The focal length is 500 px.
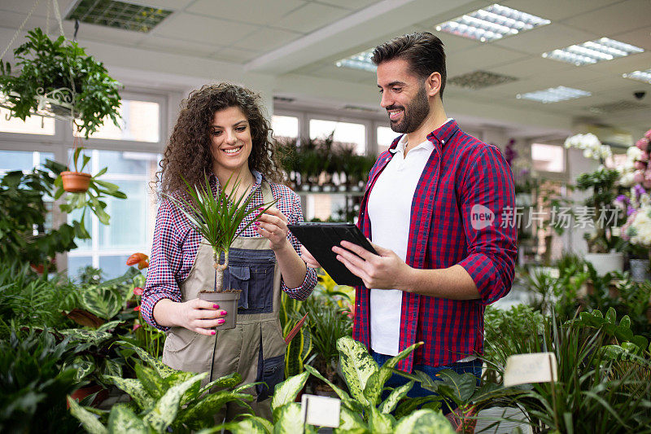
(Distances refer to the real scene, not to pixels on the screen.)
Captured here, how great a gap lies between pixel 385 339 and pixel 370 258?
0.41 metres

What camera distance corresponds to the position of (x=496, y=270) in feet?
4.21

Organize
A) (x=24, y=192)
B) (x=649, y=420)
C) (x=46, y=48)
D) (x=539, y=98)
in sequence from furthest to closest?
(x=539, y=98) > (x=24, y=192) > (x=46, y=48) > (x=649, y=420)

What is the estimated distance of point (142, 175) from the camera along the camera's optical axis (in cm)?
716

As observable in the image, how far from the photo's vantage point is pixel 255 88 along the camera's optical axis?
649 centimetres

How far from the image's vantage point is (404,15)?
15.1ft

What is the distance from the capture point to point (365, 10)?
15.6 feet

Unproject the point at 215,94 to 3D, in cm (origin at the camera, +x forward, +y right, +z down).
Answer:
(166, -36, -40)

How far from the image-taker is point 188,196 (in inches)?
66.3

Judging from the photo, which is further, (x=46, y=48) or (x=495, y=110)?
(x=495, y=110)

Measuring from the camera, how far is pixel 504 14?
4.95 meters

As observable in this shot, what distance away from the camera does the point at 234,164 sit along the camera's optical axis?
5.38 feet

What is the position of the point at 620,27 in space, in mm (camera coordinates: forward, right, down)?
(5289, 3096, -1990)

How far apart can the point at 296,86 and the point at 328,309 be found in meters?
4.57

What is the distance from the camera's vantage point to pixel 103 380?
7.98ft

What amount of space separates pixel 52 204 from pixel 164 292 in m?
5.52

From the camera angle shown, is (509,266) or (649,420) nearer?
(649,420)

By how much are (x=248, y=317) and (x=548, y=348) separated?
0.87 metres

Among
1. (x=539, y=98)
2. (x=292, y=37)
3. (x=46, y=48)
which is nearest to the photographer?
(x=46, y=48)

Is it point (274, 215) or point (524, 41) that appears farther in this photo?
point (524, 41)

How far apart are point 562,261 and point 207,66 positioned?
474 centimetres

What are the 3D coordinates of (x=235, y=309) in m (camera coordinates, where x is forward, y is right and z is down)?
(1.31, -0.23, 0.24)

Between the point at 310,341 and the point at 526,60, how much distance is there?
5.23m
